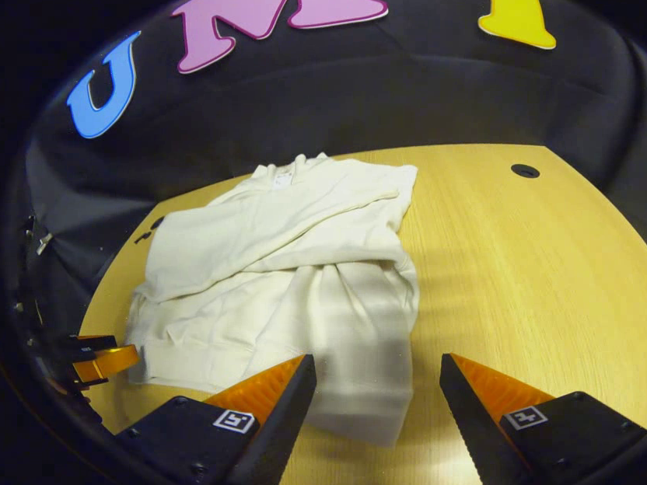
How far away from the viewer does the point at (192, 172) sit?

60.1 cm

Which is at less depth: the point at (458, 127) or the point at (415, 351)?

the point at (415, 351)

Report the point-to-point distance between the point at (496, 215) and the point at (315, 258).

25.5 cm

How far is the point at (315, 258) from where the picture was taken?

29.6 cm

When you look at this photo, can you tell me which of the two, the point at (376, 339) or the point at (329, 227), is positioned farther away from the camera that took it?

the point at (329, 227)

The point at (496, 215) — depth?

28.3 cm

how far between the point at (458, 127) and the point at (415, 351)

50.0 cm

